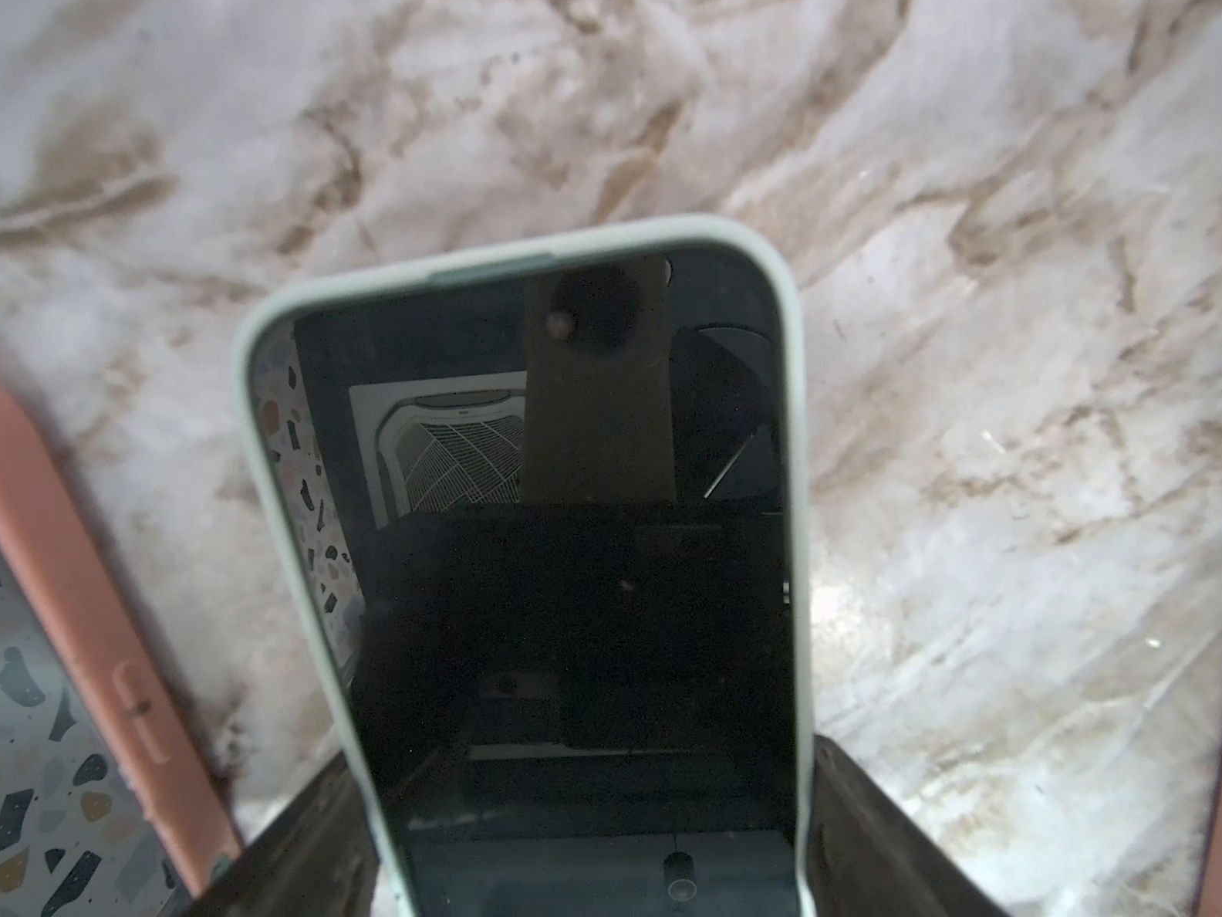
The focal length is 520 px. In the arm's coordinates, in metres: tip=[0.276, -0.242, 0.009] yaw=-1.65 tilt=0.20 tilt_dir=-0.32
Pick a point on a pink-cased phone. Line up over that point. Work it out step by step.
Pink-cased phone: pixel (29, 764)
Where the gripper would land: (589, 766)
Gap right in the picture ≈ -0.086 m
Gap up in the picture ≈ 0.013 m
Picture right, in the arm's axes = (cos(yaw), sin(yaw)) = (cos(-1.65), sin(-1.65)) = (-0.079, -0.997)
Picture up, in the arm's axes = (-sin(yaw), cos(yaw)) = (0.997, -0.079)
Move = gap right * picture right + gap up * picture up = -0.086 * (-0.079, -0.997) + 0.013 * (0.997, -0.079) = (0.020, 0.085) m
Target = tip + move = (0.276, -0.242) + (0.020, 0.085) = (0.296, -0.157) m
Length of the move = sqrt(0.020^2 + 0.085^2) = 0.087 m
Lined up before moving (within 0.02 m)? 0.087 >= 0.02, so no
